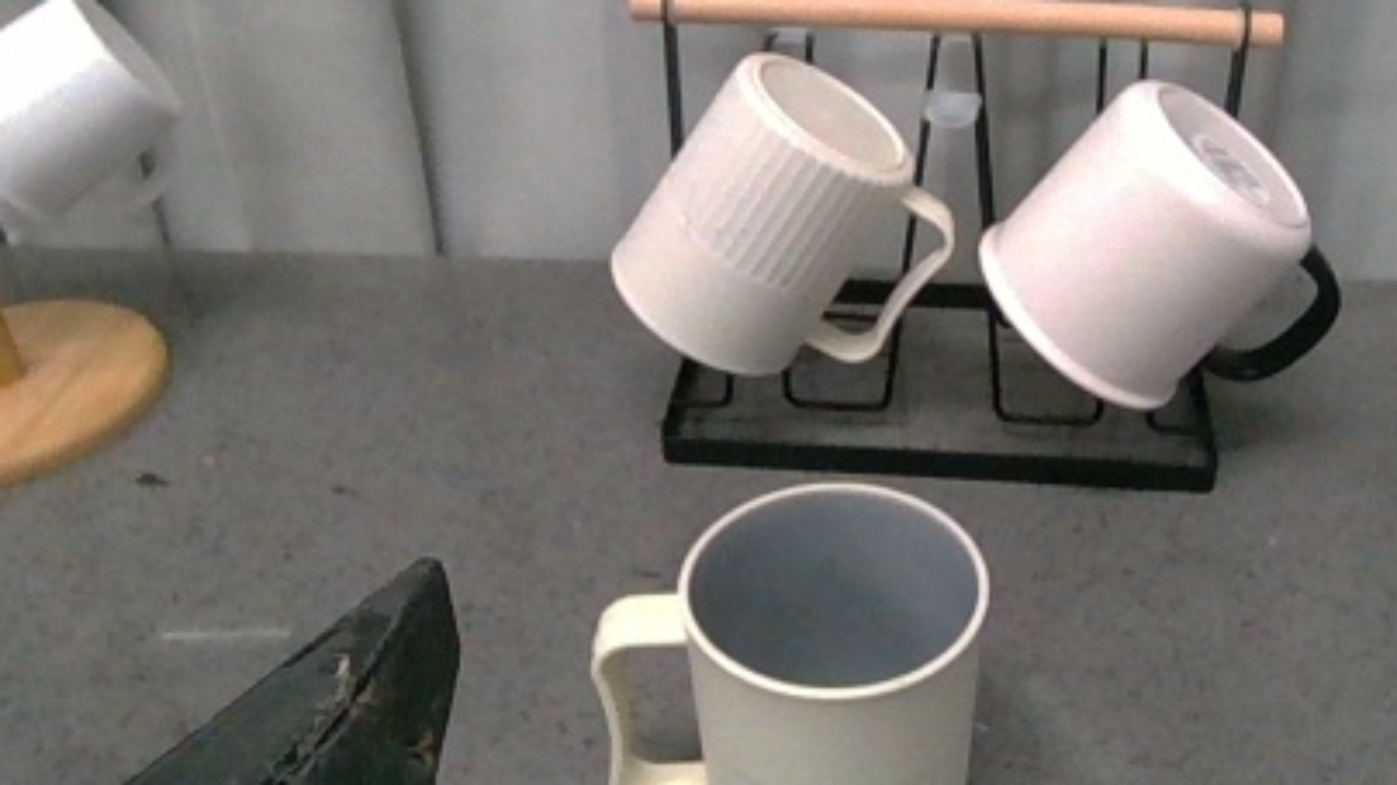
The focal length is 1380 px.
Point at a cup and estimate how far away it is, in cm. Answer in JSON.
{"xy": [828, 610], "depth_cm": 42.9}
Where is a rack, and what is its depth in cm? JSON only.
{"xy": [959, 402], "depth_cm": 60.4}
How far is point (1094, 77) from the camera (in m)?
0.594
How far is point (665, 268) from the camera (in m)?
0.505
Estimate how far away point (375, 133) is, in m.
0.676
